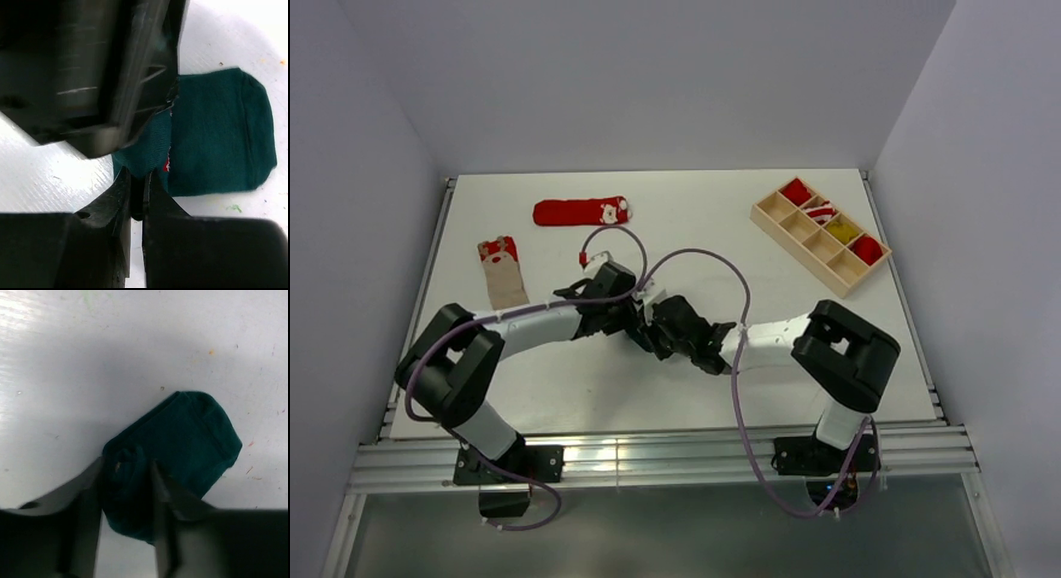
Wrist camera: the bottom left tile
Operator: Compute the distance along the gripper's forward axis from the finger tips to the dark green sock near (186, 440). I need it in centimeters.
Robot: 2.6 centimeters
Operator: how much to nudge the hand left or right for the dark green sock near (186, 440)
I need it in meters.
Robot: 0.041 meters right
